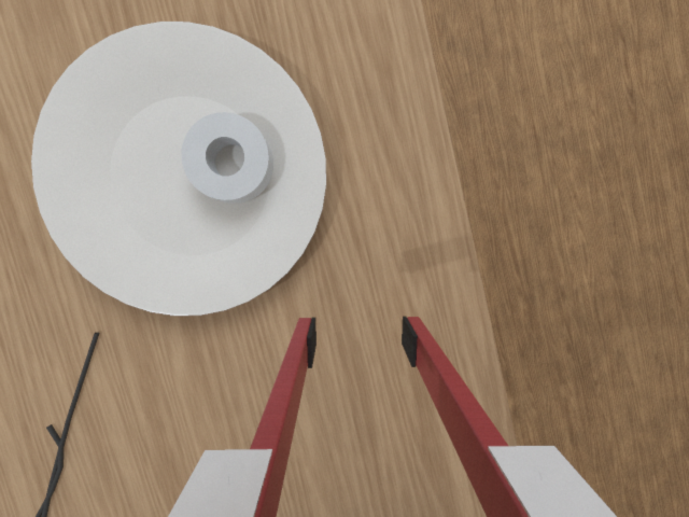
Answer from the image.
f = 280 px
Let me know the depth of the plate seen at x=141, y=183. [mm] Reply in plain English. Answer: 248 mm or so.
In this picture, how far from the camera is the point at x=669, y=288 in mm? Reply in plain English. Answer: Depth: 939 mm.
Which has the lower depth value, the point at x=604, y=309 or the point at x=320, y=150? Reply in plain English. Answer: That would be the point at x=320, y=150.
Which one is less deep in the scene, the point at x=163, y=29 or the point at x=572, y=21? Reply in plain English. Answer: Closer: the point at x=163, y=29
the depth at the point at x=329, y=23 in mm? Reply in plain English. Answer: It's 250 mm away.
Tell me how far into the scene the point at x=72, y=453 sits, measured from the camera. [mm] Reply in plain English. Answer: The depth is 264 mm.
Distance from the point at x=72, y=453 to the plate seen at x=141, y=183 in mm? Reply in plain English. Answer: Best guess: 265 mm.
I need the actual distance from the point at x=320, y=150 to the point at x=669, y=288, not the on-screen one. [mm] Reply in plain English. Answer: 1334 mm
